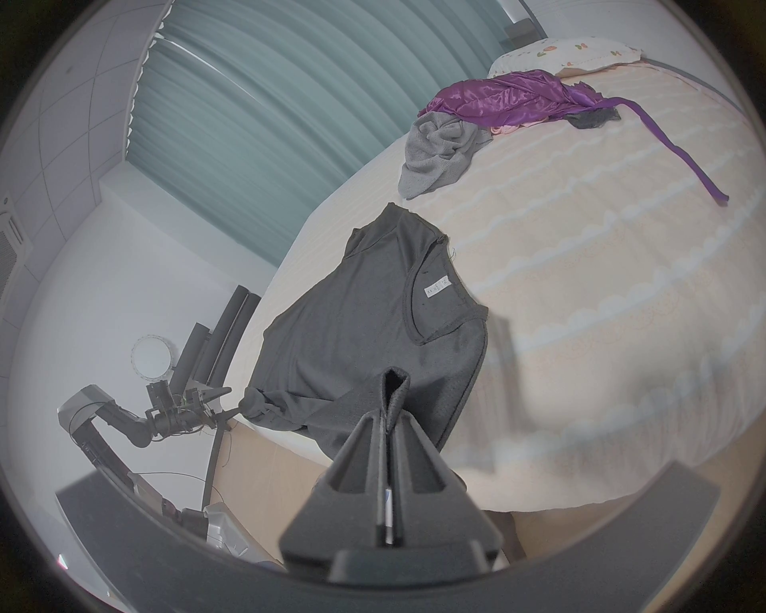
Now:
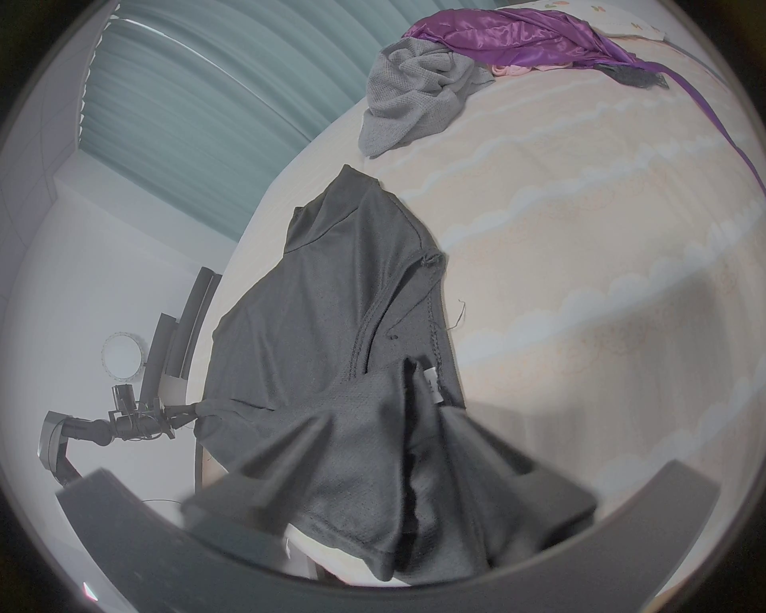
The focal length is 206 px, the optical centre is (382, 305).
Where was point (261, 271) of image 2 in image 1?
[319, 279]
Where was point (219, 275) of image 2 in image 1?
[255, 294]
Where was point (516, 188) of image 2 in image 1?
[492, 216]
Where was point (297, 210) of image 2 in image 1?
[354, 230]
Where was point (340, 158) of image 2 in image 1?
[382, 197]
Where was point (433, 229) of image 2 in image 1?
[447, 241]
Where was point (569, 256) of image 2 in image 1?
[512, 244]
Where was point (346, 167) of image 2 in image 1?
[390, 204]
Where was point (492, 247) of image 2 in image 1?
[476, 246]
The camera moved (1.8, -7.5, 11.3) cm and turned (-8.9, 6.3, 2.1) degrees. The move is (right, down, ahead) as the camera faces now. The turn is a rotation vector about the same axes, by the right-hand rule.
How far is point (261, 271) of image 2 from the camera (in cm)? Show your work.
Match in image 1: (319, 279)
Lens distortion: too large to triangulate
Depth by eye ≈ 38.8 cm
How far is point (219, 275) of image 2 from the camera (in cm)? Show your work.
Match in image 1: (255, 294)
Lens distortion: too large to triangulate
Depth by eye ≈ 193.0 cm
